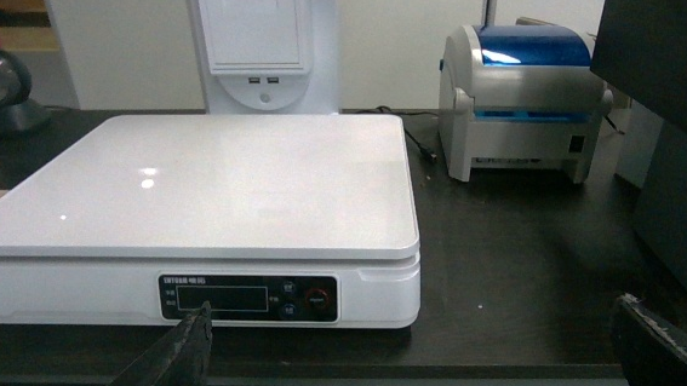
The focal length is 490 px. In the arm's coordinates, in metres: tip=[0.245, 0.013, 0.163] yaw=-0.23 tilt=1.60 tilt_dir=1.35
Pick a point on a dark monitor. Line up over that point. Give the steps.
Dark monitor: at (679, 93)
Where the gripper would land: below the image
Error right in the image ~ 0.221 m
Error up in the image ~ 0.291 m
Image right, in the arm's axes = (cos(yaw), sin(yaw)) = (cos(-0.23), sin(-0.23)) = (0.974, -0.228)
Image up, in the arm's axes = (-sin(yaw), cos(yaw)) = (0.228, 0.974)
Move = error right * image right + error up * image up = 0.221 * (0.974, -0.228) + 0.291 * (0.228, 0.974) = (0.282, 0.233) m
Target = tip + move = (0.245, 0.013) + (0.282, 0.233) = (0.527, 0.246) m
Distance to move = sqrt(0.282**2 + 0.233**2) = 0.366 m
Lined up before the move (within 0.02 m)? 0.366 >= 0.02, so no
